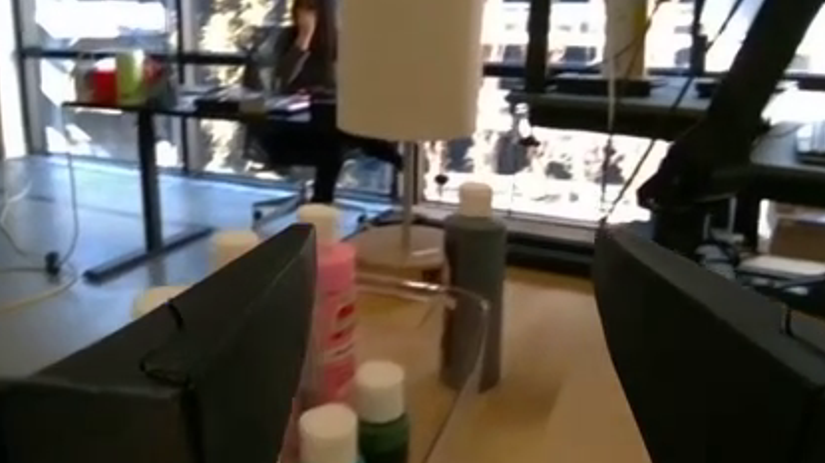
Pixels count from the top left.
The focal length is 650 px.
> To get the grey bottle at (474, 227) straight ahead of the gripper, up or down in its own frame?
Move down.
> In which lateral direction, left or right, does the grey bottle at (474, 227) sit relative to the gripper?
Easy: right.
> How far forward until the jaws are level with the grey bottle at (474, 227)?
About 339 millimeters.
